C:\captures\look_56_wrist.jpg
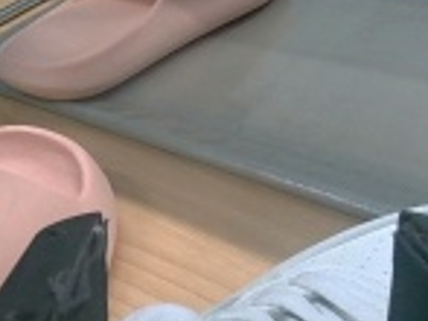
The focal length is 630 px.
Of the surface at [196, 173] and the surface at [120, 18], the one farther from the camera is the surface at [120, 18].
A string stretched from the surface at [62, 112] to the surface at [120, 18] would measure 8.0cm.
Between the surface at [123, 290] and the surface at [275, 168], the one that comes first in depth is the surface at [123, 290].
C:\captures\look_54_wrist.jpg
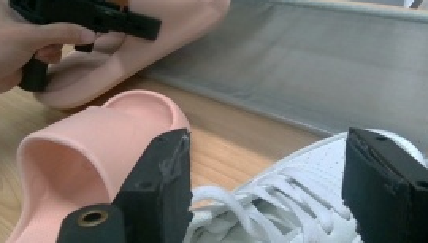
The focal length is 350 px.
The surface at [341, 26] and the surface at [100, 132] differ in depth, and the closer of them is the surface at [100, 132].
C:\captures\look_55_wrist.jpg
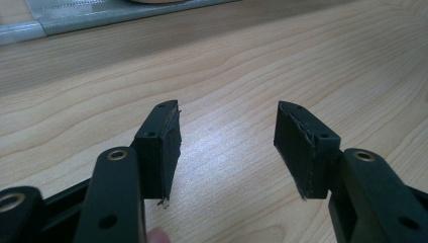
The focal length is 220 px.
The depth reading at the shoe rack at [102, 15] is 17.7cm.
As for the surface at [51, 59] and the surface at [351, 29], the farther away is the surface at [351, 29].
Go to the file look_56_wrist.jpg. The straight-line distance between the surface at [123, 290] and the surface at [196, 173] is 8.7cm.
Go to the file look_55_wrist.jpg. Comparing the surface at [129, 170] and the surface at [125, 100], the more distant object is the surface at [125, 100].
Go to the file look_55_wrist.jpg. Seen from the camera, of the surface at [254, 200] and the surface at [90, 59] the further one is the surface at [90, 59].
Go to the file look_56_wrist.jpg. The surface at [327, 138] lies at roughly 35.8cm from the camera.
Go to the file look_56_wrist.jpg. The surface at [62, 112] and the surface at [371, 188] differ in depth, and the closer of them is the surface at [371, 188].
